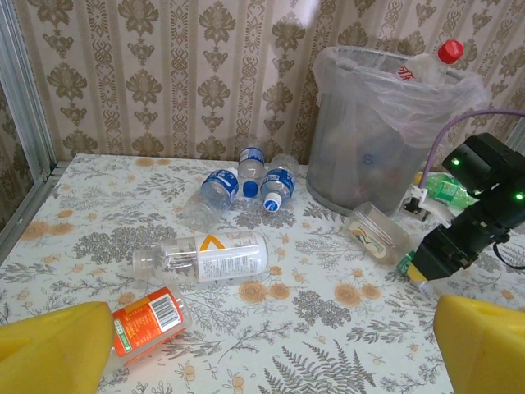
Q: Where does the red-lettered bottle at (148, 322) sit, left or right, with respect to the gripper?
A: left
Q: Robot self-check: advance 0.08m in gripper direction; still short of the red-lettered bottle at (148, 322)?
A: yes
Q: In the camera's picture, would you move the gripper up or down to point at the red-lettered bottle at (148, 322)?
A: down
